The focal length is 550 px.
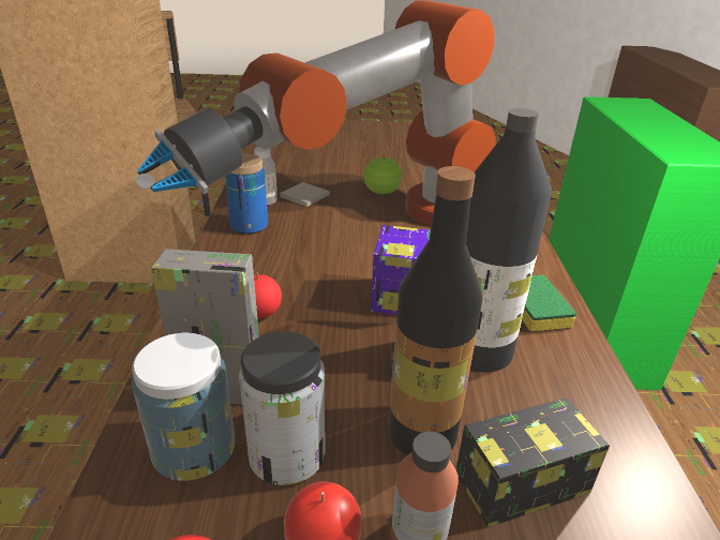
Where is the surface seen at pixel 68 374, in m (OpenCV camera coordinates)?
(-0.915, 0.327, 1.737)

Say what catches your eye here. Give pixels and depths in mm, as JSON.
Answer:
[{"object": "bottle", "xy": [424, 491], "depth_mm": 437}, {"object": "jar", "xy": [184, 405], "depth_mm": 485}, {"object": "sponge", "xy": [546, 306], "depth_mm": 763}, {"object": "tile", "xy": [304, 194], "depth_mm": 1087}]

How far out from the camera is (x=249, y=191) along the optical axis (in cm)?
91.5

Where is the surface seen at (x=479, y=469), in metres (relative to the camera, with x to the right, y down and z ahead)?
(0.110, 0.183, 0.507)

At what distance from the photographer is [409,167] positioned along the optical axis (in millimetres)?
1243

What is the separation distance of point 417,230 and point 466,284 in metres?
0.325

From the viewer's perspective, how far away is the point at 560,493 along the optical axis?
523 millimetres

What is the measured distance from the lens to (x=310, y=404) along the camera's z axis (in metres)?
0.493

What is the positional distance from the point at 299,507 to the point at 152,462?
177 millimetres

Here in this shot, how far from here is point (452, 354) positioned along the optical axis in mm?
498

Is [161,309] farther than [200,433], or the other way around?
[161,309]

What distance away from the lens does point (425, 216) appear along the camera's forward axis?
99.8 cm

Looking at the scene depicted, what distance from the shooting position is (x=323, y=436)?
541 mm

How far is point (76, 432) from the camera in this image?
154.7 cm

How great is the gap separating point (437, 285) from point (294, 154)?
0.893m

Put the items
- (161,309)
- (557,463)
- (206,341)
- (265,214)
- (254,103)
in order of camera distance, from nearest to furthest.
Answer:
(557,463) < (206,341) < (161,309) < (254,103) < (265,214)

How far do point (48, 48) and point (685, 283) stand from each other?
1.998 m

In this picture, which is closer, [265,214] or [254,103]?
[254,103]
